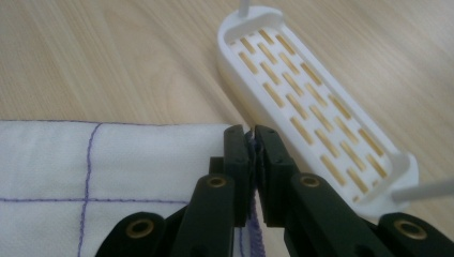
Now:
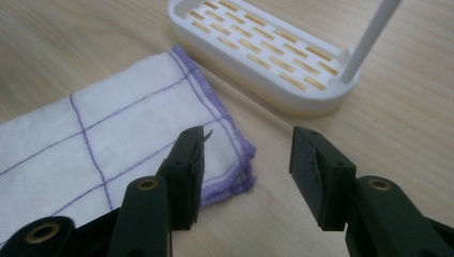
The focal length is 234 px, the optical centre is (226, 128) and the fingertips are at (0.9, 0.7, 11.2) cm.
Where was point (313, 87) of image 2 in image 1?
[354, 184]
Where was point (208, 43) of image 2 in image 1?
[249, 89]
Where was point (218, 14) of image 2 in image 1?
[272, 52]
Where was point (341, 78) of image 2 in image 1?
[391, 195]
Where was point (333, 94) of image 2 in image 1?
[378, 212]
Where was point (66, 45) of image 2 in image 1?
[89, 30]
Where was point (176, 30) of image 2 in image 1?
[218, 57]
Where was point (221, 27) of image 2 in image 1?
[271, 70]
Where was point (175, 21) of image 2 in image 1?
[220, 49]
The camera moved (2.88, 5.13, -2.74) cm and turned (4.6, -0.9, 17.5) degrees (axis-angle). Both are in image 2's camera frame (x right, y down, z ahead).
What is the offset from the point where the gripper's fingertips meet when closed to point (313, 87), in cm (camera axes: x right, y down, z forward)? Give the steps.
Match in image 1: (354, 184)
Lens distortion: small
With the camera's turn undone = (354, 184) rotated by (-4.6, 0.9, -17.5) degrees = (375, 161)
Disparity in y = 161 − 87 = 74 px
Pixels from centre = 161 − 128 = 33 px
Depth = (focal length × move down − pixels from centre × move ahead) / disparity = (234 × 5.13 − 33 × (-2.74)) / 74 = (1200.42 − (-90.42)) / 74 = 1290.84 / 74 = 17.4 cm
Right of the camera = (x − centre x) × depth / focal length = (313 − 226) × 17.4 / 234 = 6.5 cm
Down from the camera = (y − centre y) × depth / focal length = (87 − 128) × 17.4 / 234 = -3.0 cm
From the fingertips = (right, down, depth) − fingertips = (6.5, -3.0, 17.4) − (0.9, 0.7, 11.2) = (5.6, -3.7, 6.2) cm
Would closing now pinch that exact spot? no
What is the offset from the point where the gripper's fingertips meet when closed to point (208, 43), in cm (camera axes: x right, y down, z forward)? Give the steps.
Match in image 1: (249, 89)
Lens distortion: small
With the camera's turn undone = (249, 89) rotated by (-4.6, 0.9, -17.5) degrees = (243, 102)
Disparity in y = 102 − 43 = 59 px
Pixels from centre = 102 − 128 = -26 px
Depth = (focal length × move down − pixels from centre × move ahead) / disparity = (234 × 5.13 − (-26) × (-2.74)) / 59 = (1200.42 − 71.24) / 59 = 1129.18 / 59 = 19.1 cm
Right of the camera = (x − centre x) × depth / focal length = (208 − 226) × 19.1 / 234 = -1.5 cm
Down from the camera = (y − centre y) × depth / focal length = (43 − 128) × 19.1 / 234 = -6.9 cm
From the fingertips = (right, down, depth) − fingertips = (-1.5, -6.9, 19.1) − (0.9, 0.7, 11.2) = (-2.4, -7.6, 7.9) cm
Would closing now pinch that exact spot? no
